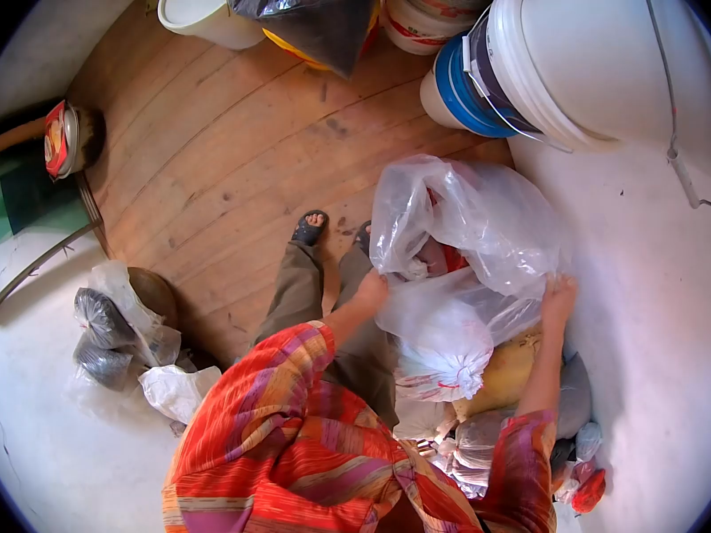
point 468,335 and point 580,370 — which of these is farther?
point 580,370

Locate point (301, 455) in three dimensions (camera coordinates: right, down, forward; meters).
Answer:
(-0.044, 0.152, 0.178)

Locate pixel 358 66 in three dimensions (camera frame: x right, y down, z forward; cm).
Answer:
(0.5, -73.6, 81.0)

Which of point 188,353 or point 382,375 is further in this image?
point 188,353

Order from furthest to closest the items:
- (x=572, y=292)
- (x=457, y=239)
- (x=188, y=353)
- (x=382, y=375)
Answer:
(x=188, y=353)
(x=457, y=239)
(x=382, y=375)
(x=572, y=292)

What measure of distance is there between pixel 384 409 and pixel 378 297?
249 millimetres

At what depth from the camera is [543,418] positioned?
1.005ft

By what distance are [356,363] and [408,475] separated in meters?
0.387

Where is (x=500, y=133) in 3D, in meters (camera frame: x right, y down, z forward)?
(0.343, -0.318, 0.526)

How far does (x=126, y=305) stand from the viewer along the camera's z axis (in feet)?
2.814

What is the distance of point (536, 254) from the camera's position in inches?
18.86

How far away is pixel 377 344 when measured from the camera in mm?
644

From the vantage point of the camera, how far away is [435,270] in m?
0.887

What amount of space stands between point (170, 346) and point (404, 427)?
111.3 centimetres

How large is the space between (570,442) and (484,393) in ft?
2.006

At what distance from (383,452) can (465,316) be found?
1.880ft

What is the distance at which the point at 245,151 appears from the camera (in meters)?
0.964

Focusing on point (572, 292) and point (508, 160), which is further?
point (508, 160)

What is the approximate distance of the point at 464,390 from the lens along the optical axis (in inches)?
23.89

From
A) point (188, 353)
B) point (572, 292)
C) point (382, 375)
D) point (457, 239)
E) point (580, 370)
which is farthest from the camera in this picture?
point (188, 353)

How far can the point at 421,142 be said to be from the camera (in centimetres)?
96.6

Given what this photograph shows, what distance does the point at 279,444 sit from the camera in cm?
18.1

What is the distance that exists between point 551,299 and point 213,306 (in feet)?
4.735
